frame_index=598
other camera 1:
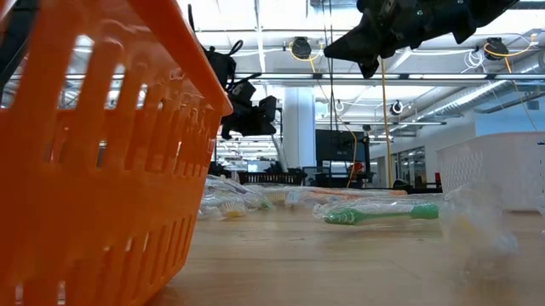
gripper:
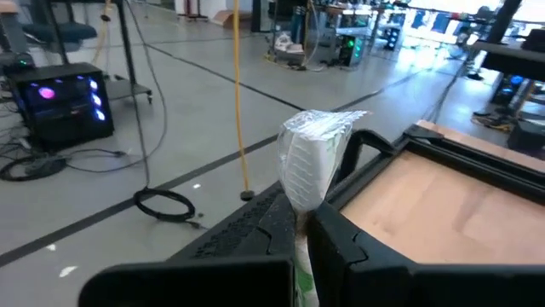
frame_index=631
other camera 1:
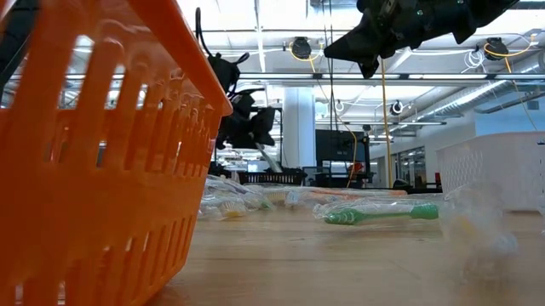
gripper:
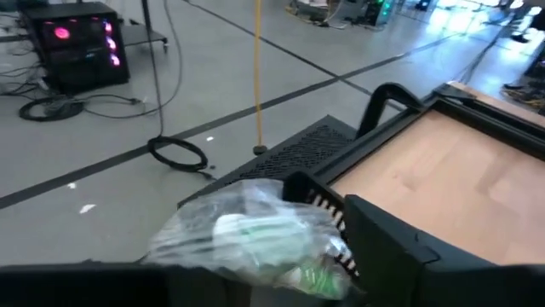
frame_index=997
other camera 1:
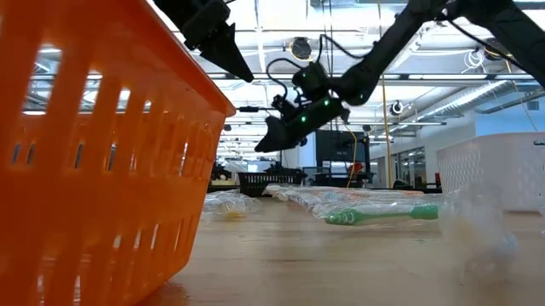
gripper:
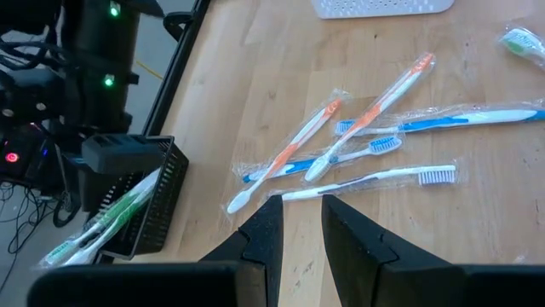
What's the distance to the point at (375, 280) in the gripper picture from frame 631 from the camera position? 0.08 m
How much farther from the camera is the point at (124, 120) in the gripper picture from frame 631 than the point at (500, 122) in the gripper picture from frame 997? 1.48 m
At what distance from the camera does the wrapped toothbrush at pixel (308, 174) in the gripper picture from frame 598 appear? 0.09 m
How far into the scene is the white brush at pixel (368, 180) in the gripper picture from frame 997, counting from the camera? 0.28 m
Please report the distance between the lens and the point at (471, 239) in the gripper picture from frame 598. 0.32 m
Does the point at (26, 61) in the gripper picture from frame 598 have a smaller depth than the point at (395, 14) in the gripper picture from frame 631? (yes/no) yes
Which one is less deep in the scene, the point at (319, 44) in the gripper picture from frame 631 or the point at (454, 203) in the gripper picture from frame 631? the point at (454, 203) in the gripper picture from frame 631
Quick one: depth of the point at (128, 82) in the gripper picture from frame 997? 0.26 m
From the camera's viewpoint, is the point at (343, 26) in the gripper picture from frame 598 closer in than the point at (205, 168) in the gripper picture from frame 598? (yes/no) no
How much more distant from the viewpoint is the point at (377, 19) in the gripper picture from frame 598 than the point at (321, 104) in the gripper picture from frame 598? 1.57 m
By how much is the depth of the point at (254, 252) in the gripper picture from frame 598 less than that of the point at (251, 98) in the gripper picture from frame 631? 2.04 m
